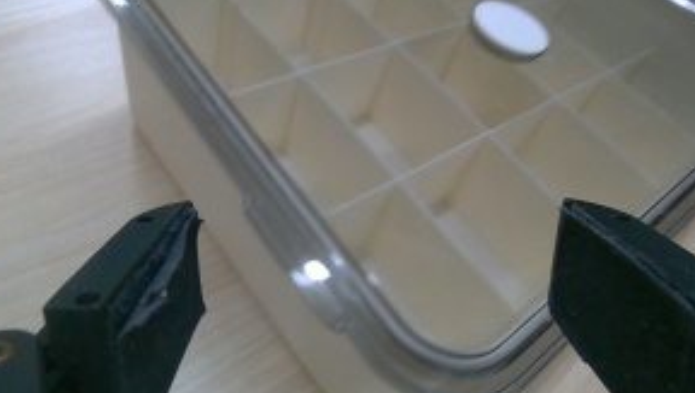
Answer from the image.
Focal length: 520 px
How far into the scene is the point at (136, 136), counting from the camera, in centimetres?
23.9 centimetres.
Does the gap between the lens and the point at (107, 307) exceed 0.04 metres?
Yes.
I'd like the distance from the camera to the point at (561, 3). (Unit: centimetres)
34.0 centimetres.
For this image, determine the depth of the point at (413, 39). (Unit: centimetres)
26.2 centimetres.
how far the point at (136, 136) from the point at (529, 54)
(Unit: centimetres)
17.7 centimetres.
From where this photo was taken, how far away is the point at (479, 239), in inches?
10.1 inches.
